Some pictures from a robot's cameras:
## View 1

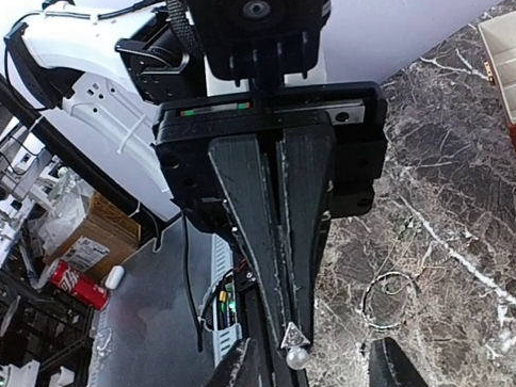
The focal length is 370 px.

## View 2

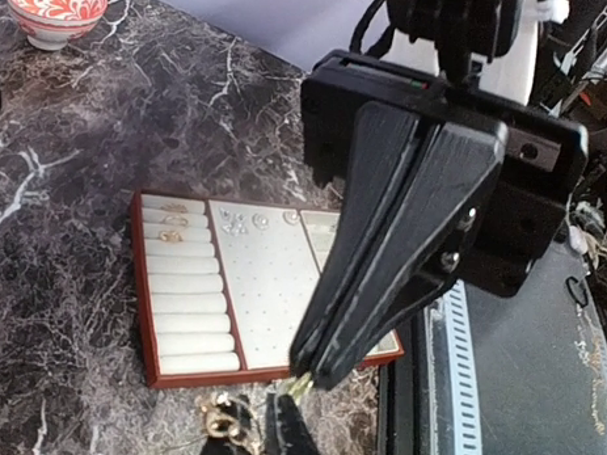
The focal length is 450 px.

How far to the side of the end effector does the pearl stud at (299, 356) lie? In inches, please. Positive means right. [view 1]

-0.2

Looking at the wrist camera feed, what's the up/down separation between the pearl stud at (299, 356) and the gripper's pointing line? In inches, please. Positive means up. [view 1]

-0.4

